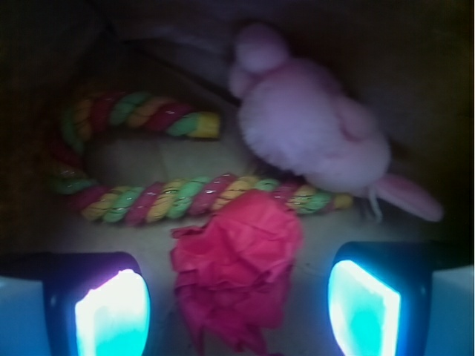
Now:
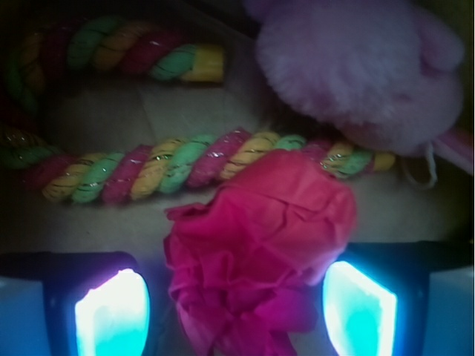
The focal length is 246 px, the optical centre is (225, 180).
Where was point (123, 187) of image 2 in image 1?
[142, 212]
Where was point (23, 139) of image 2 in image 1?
[72, 172]
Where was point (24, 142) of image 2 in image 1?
[72, 175]
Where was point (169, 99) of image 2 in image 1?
[180, 148]
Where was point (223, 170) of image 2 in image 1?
[215, 203]
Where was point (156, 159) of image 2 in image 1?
[166, 192]
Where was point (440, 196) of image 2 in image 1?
[401, 230]
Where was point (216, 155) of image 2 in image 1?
[210, 192]
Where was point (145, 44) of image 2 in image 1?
[164, 112]
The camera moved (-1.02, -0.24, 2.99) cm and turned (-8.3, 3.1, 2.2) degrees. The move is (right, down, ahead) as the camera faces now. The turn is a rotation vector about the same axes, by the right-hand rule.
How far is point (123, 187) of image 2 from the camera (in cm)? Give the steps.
Same point in image 1: (142, 212)
Lens distortion: small
Corrected for the turn = (142, 212) rotated by (8.3, -3.1, -2.2) degrees = (128, 180)
Shift in y = 180 - 187 = -7 px, too small to triangulate
Estimated depth ≈ 8.2 cm
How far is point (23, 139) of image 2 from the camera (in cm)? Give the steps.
Same point in image 1: (72, 172)
Lens distortion: too large to triangulate
Estimated depth ≈ 8.0 cm
